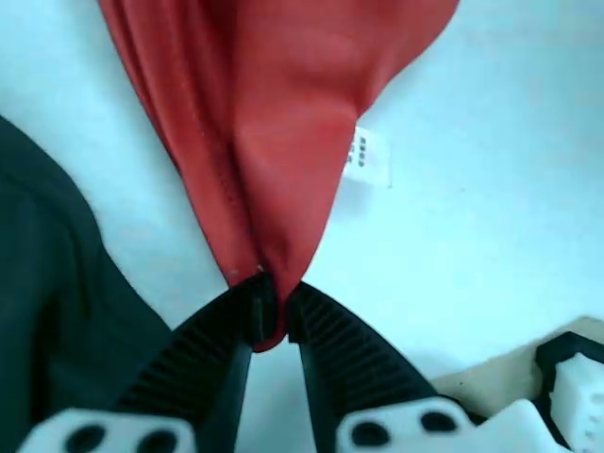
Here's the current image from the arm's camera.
<question>What's the z-distance of the spot at pixel x=543, y=83 from the camera in millimetres? Reply in plain English.</question>
<answer>The scene depth at the spot at pixel x=543, y=83 is 120 millimeters.</answer>
<question>What's the range from the camera to the small white label at x=363, y=156 in millimetres? Reply in plain English.</question>
<answer>The small white label at x=363, y=156 is at a depth of 128 millimeters.</answer>
<question>Calculate the distance from the small white label at x=363, y=156 to the spot at pixel x=555, y=381. Answer in millimetres. Reply in plain English.</question>
<answer>The distance of the small white label at x=363, y=156 from the spot at pixel x=555, y=381 is about 113 millimeters.</answer>
<question>What is the depth value of the spot at pixel x=281, y=155 in millimetres? Reply in plain English.</question>
<answer>In this image, the depth of the spot at pixel x=281, y=155 is roughly 121 millimeters.</answer>
<question>Looking at this photo, would you say the spot at pixel x=376, y=217 is nearer to the camera than the spot at pixel x=343, y=346?</question>
<answer>No</answer>
<question>Who's farther from the camera here, the spot at pixel x=555, y=381 or the spot at pixel x=208, y=151? Reply in plain English.</question>
<answer>Given the spot at pixel x=555, y=381 and the spot at pixel x=208, y=151, the farther one from the lens is the spot at pixel x=555, y=381.</answer>
<question>I'd like to know the distance between the spot at pixel x=281, y=155 and the spot at pixel x=543, y=83. Answer in millimetres. Reply in plain English.</question>
<answer>The straight-line distance between the spot at pixel x=281, y=155 and the spot at pixel x=543, y=83 is 76 millimeters.</answer>
<question>Please give distance of the spot at pixel x=376, y=217 from the spot at pixel x=343, y=346. Answer in millimetres. Reply in plain English.</question>
<answer>Measured point to point, the spot at pixel x=376, y=217 and the spot at pixel x=343, y=346 are 51 millimeters apart.</answer>
